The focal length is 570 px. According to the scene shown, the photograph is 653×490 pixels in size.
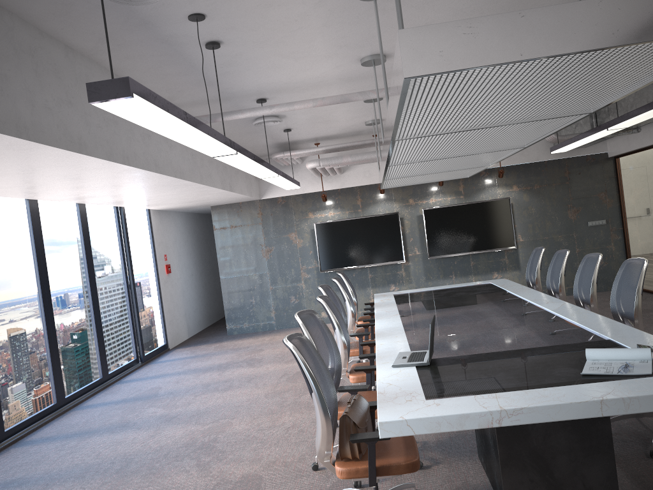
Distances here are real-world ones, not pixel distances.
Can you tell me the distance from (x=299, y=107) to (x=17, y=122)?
3.25 metres

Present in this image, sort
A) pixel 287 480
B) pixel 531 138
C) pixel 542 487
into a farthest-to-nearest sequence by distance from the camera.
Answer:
pixel 531 138, pixel 287 480, pixel 542 487

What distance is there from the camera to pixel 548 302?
18.6 feet

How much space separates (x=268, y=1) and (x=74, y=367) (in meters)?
5.50

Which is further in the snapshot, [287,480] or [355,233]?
[355,233]

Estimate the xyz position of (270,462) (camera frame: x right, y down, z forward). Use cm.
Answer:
(-44, 171, 444)

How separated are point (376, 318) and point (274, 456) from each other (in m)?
2.04

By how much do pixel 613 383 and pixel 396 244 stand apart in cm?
766

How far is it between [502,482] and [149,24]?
3749mm

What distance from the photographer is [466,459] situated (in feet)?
13.2

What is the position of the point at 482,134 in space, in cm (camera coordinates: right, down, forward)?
(118, -84, 430)

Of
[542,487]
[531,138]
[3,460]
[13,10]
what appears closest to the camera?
[542,487]

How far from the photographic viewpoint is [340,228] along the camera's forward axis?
35.0ft

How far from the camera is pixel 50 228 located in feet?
23.4

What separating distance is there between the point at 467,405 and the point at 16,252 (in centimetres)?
553

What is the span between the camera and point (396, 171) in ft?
21.0

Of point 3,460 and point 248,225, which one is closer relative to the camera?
point 3,460

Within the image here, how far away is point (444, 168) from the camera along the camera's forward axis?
265 inches

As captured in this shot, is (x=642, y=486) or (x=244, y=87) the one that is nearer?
(x=642, y=486)

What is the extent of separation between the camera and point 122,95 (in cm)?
255

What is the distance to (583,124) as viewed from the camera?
8933 millimetres

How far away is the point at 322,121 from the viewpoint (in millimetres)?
8251

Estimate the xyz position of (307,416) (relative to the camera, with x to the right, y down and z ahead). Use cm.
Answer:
(-19, 165, 546)
